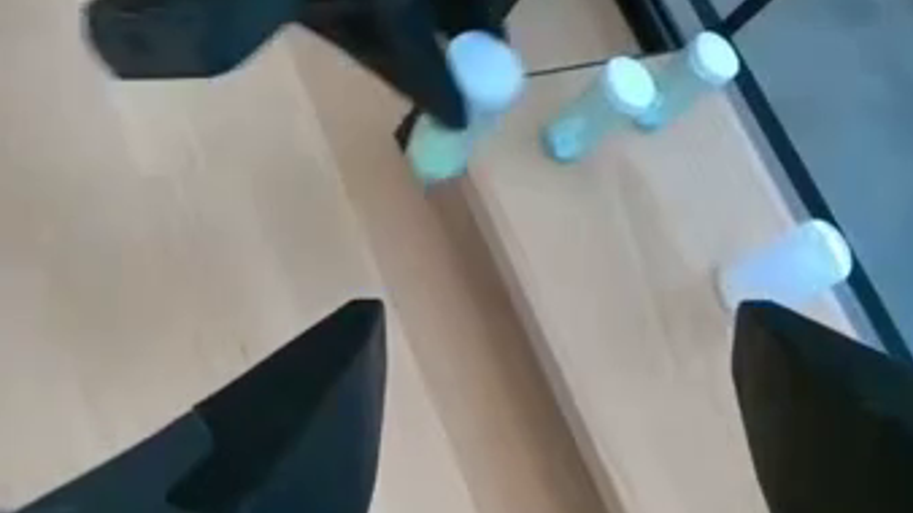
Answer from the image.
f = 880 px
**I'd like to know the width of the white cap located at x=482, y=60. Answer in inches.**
0.9 in

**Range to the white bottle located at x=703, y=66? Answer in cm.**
43.6 cm

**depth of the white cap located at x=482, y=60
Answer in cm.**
28.8 cm

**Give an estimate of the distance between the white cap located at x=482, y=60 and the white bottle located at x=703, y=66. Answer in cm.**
18.8 cm

